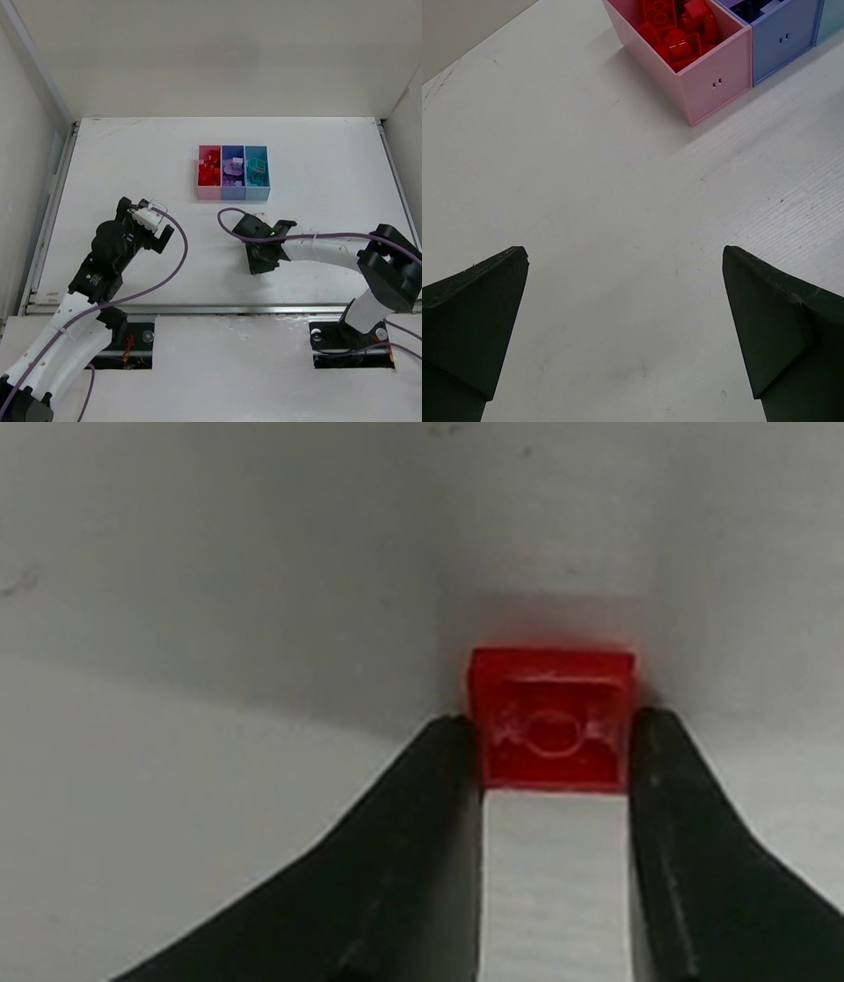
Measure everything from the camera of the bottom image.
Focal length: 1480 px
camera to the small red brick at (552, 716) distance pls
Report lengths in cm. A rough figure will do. 14
